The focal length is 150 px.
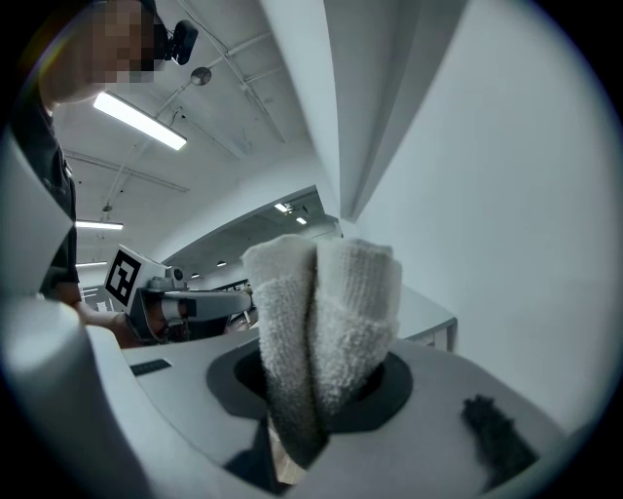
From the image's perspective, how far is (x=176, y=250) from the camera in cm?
275.5

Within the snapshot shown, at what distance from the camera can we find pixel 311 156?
2.172 metres

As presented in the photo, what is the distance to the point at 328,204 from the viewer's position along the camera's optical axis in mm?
2039

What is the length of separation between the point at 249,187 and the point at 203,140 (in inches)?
46.36

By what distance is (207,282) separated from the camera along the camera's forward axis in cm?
535.1

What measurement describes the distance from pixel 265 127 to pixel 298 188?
50.91 inches

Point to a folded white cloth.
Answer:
(321, 321)

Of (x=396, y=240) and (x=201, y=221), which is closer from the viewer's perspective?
(x=396, y=240)

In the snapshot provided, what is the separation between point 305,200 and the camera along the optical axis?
4.316 meters

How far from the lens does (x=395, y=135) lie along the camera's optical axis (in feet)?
1.211

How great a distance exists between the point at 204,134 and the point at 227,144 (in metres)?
0.409

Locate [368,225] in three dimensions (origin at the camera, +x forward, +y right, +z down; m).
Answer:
(1.218, 0.479, -0.219)

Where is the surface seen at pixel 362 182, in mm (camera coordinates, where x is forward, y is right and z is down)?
(936, 342, -473)

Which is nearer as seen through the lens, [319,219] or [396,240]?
[396,240]

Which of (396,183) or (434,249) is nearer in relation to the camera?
(434,249)

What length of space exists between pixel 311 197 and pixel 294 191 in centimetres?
210.5

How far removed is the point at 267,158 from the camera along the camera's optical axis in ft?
7.600

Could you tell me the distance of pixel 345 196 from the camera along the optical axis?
3.902ft
